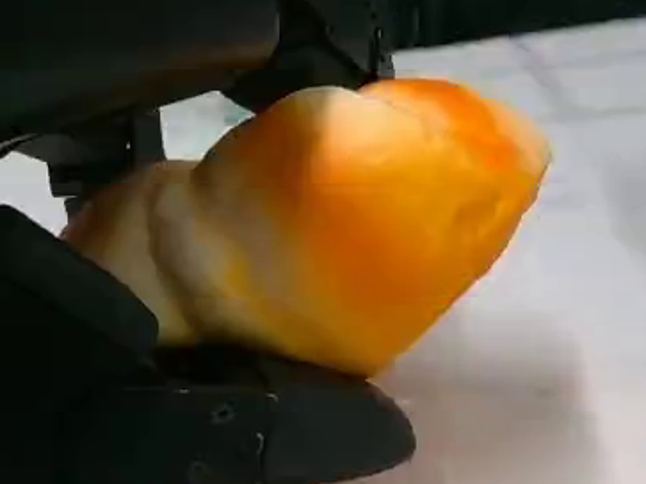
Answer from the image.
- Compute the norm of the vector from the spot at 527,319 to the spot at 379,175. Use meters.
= 0.105
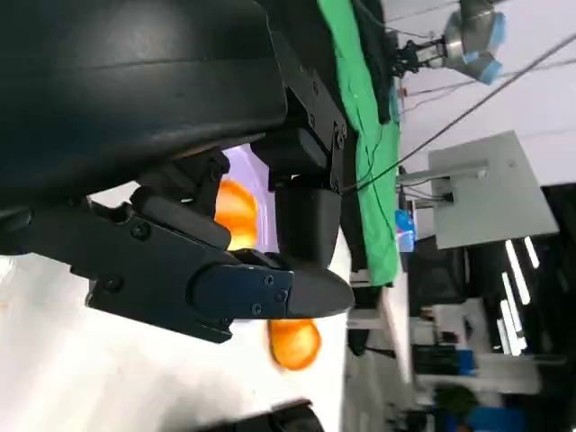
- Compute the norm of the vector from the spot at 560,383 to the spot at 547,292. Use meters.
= 0.956
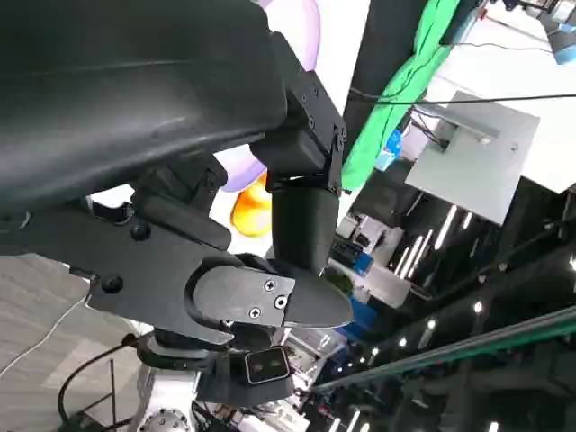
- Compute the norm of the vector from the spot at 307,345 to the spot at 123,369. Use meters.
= 3.280
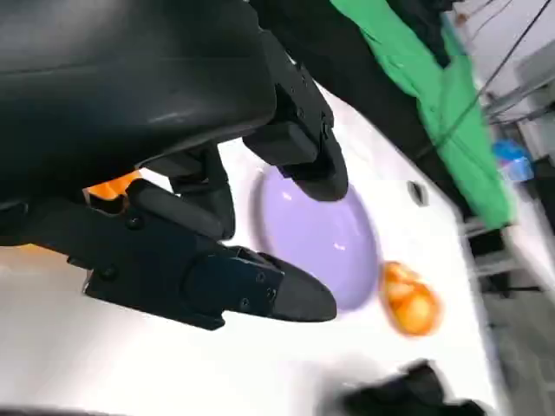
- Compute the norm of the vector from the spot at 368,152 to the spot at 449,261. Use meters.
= 0.278
